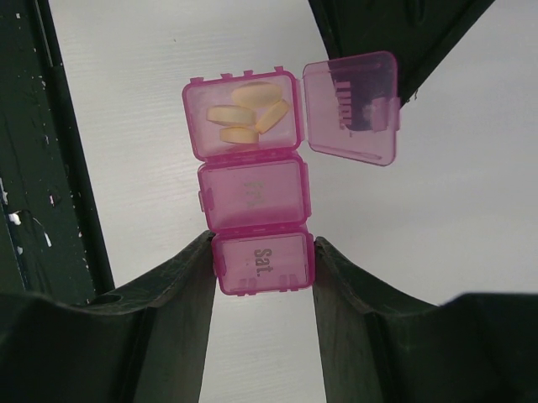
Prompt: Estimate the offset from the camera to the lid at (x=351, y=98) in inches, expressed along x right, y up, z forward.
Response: (1.0, 1.2, 3.9)

